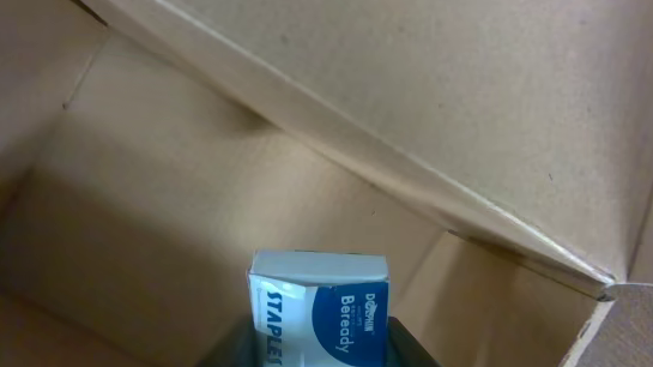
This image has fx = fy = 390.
[request] camera to the surface at 629,198 distance pls
Give it in millimetres.
[reply] 104mm
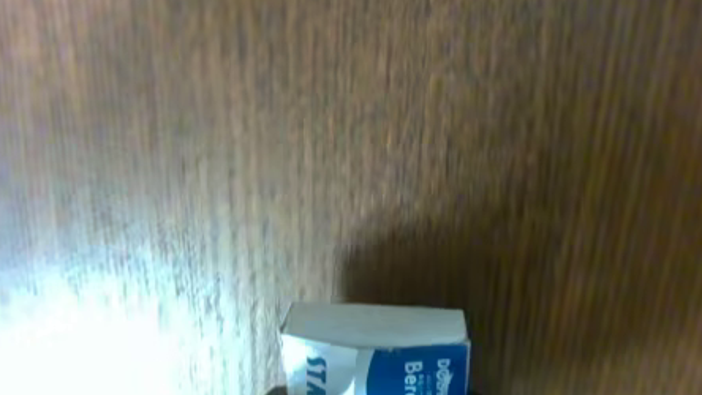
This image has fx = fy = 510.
[request] camera to the surface at 165,198 distance pls
Give it in millimetres.
[reply] 102mm
